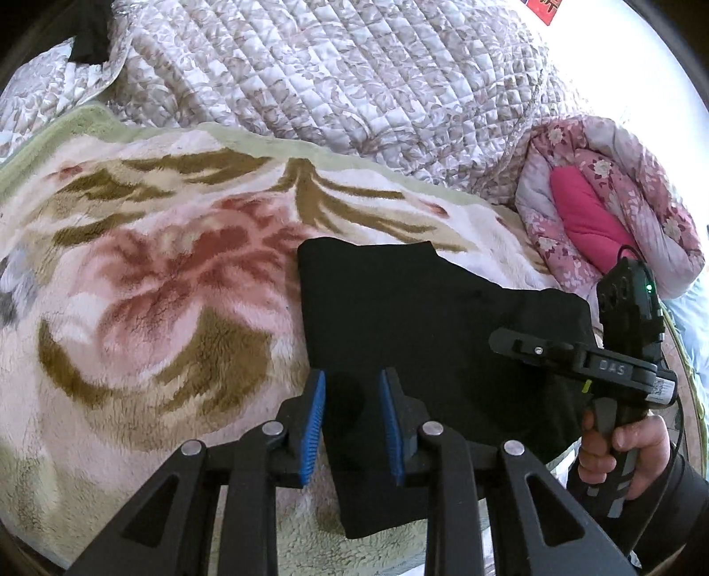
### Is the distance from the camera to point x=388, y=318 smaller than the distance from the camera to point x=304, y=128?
yes

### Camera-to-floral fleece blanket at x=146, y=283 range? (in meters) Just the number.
0.156

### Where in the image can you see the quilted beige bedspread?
x=336, y=74

